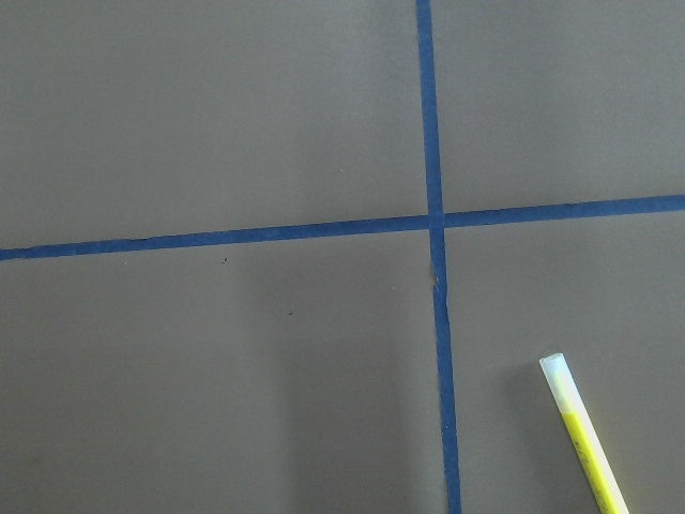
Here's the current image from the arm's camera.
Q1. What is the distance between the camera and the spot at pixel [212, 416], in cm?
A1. 37.6

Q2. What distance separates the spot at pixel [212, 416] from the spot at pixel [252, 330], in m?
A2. 0.073

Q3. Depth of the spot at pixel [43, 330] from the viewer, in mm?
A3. 404

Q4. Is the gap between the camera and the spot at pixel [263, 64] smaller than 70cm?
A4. Yes.

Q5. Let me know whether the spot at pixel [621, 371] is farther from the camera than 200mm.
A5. Yes.

